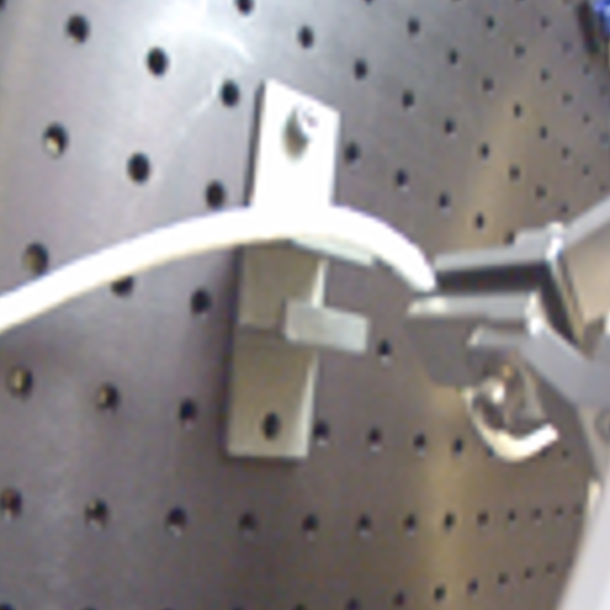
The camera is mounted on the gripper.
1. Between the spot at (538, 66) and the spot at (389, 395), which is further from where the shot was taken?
the spot at (538, 66)
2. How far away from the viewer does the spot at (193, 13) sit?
16.2 cm
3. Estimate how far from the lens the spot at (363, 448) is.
20.3 cm
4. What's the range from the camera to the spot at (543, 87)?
27.5 cm
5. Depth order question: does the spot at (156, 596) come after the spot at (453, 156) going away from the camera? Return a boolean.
false
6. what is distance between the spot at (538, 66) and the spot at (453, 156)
8.9 cm
